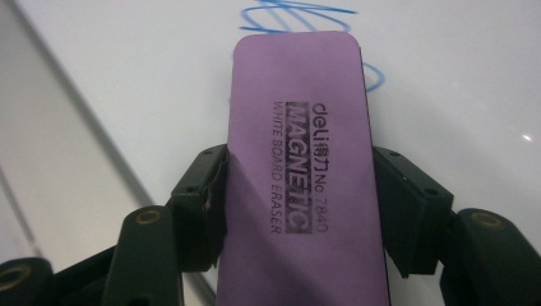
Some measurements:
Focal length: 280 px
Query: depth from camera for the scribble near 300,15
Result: 0.151 meters.
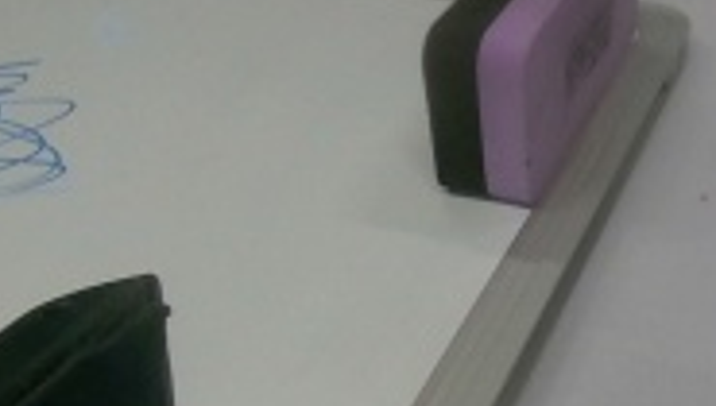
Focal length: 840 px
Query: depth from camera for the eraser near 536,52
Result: 0.212 meters.
